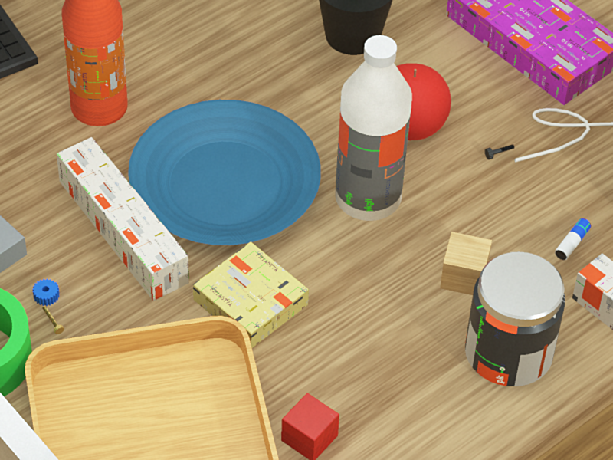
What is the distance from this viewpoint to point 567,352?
1.838 metres

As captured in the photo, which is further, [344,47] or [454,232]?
[344,47]

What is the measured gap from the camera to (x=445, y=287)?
1.878 m

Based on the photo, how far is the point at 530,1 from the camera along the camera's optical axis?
82.19 inches

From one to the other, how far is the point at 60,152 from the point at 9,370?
0.855 feet

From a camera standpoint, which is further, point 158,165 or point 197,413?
point 158,165

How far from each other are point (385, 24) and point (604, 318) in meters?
0.451

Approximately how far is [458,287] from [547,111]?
0.265m

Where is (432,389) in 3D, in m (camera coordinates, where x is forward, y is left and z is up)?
(1.806, -0.119, -0.150)

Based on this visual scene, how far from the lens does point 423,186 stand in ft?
6.444

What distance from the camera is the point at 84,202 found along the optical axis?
6.267 ft

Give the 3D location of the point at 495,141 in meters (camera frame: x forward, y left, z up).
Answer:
(2.006, -0.198, 0.093)

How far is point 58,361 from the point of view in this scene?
5.932ft

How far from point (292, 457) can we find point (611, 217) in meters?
0.436

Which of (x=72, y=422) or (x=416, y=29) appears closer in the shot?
(x=72, y=422)

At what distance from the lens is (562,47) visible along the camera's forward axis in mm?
2044

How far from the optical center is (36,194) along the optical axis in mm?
1943
